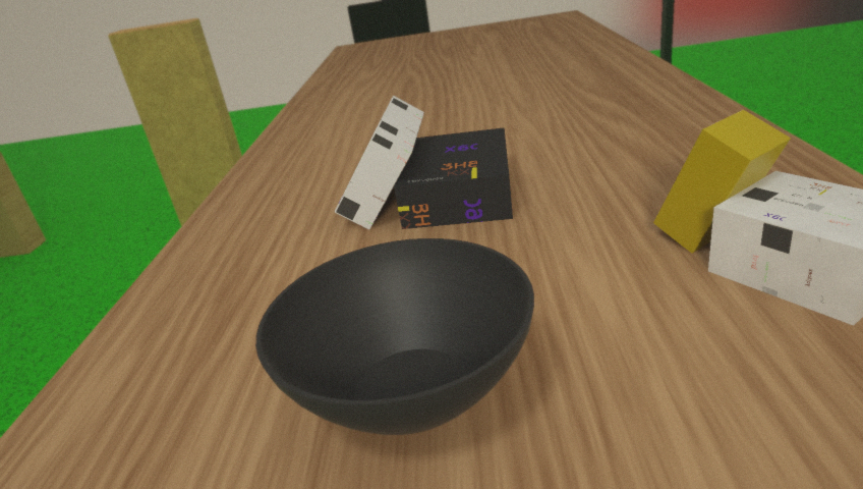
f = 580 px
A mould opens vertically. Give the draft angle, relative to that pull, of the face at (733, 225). about 0 degrees
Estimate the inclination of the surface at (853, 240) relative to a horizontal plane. about 1 degree
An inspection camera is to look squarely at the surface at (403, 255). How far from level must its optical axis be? about 18 degrees
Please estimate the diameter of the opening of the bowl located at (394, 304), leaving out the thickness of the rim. about 0.126 m
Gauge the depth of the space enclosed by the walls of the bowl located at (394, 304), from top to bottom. about 0.051 m
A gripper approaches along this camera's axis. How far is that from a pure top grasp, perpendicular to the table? about 62 degrees
